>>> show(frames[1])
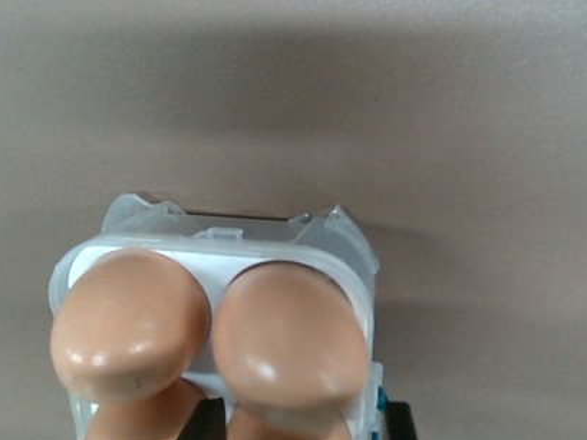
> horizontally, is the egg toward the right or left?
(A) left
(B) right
A
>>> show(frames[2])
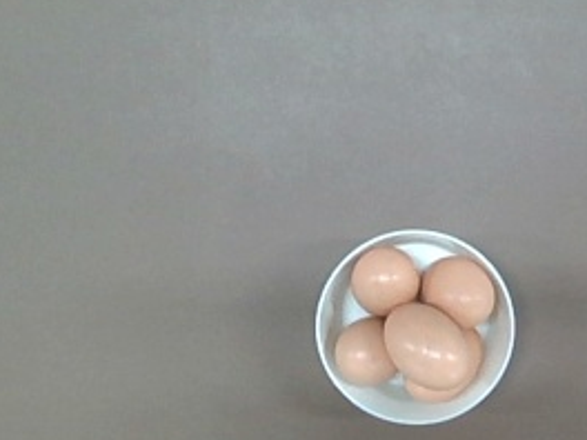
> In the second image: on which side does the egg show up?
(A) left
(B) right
B
